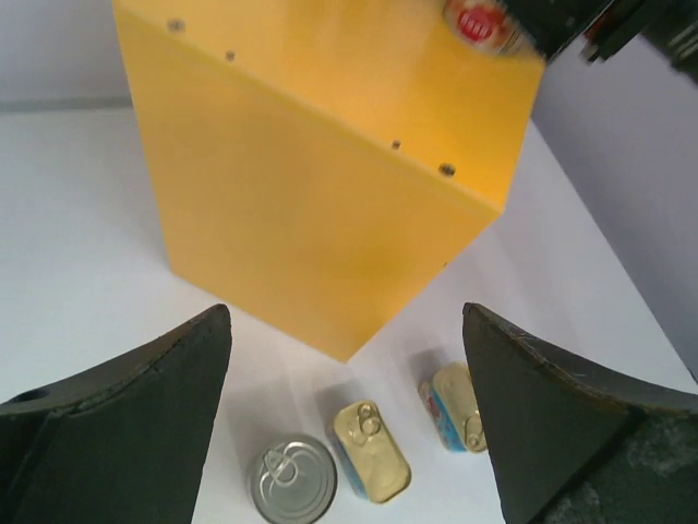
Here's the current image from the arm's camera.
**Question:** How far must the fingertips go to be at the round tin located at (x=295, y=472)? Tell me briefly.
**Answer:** I estimate 27.4 centimetres.

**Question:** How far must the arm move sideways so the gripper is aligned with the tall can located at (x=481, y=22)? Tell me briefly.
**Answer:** Estimate: 9.0 centimetres to the right.

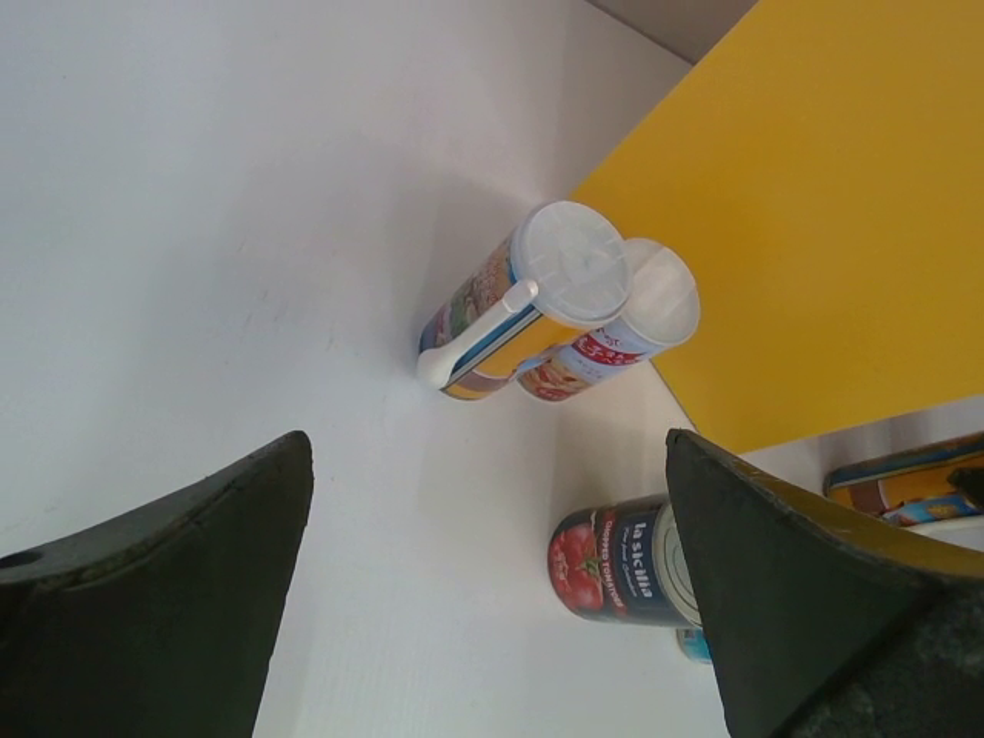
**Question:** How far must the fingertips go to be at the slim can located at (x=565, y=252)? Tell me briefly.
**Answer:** I estimate 15.7 centimetres.

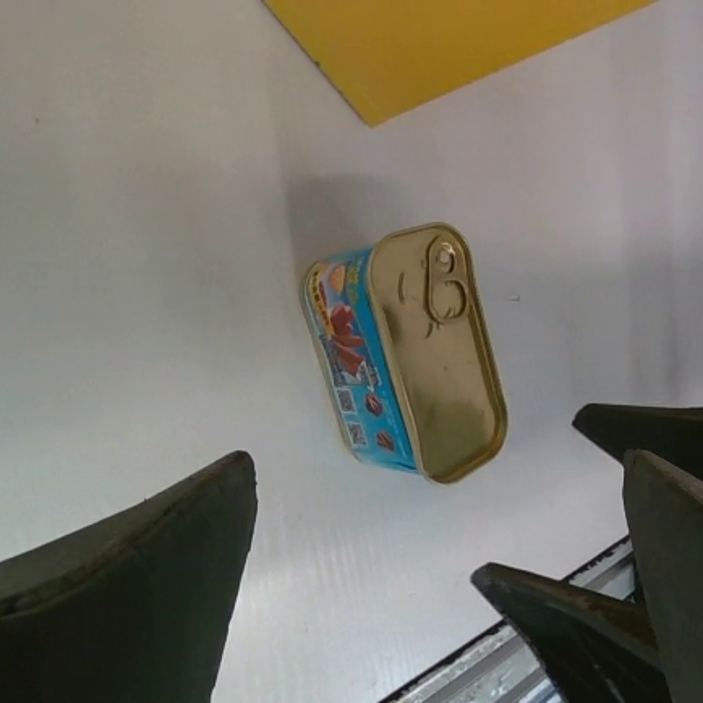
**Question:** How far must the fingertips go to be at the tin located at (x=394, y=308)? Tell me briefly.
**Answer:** I estimate 10.0 centimetres.

